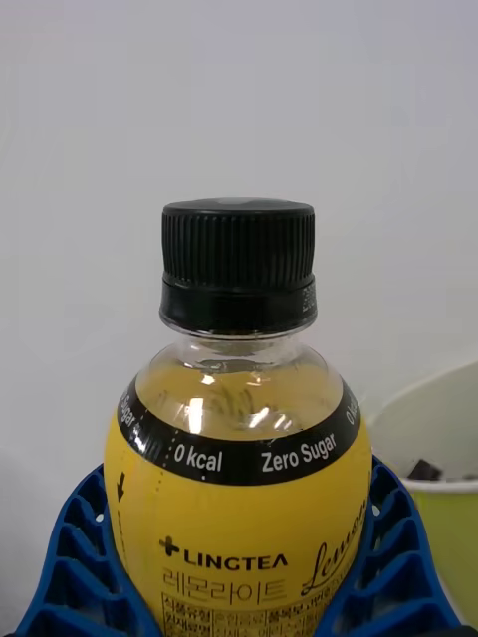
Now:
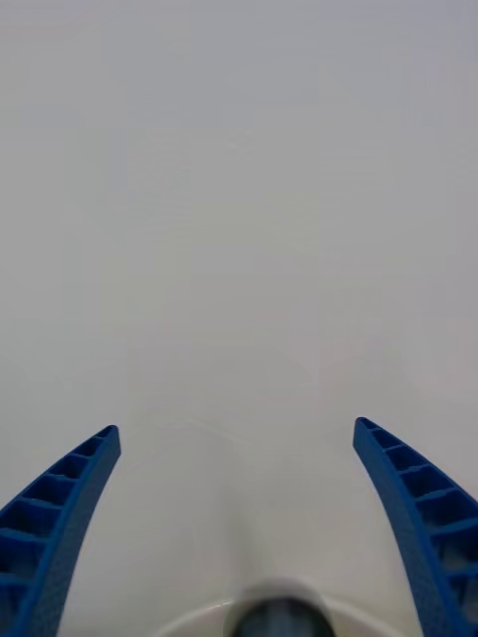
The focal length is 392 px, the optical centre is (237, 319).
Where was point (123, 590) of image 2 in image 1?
[362, 380]
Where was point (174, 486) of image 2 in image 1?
[385, 303]
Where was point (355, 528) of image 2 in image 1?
out of view
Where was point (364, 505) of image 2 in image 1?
out of view
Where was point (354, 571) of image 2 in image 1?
out of view
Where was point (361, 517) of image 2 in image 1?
out of view
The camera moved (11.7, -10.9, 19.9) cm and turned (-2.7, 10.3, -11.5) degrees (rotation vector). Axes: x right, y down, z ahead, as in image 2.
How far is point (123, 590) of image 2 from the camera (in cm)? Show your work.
Same point in image 1: (362, 380)
Lens distortion: too large to triangulate
Depth by eye ≈ 24.8 cm
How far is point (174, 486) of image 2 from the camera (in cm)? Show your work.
Same point in image 1: (385, 303)
Lens distortion: small
Without the rotation = (385, 303) rotated by (2.7, -10.3, 11.5) degrees = (311, 307)
Disparity in y = 307 - 486 = -179 px
Pixels from centre = 307 - 319 = -12 px
Depth = (focal length × move down - pixels from centre × move ahead) / disparity = (392 × (-10.9) - (-12) × 19.9) / (-179) = (-4272.8 - (-238.8)) / (-179) = -4034 / (-179) = 22.5 cm
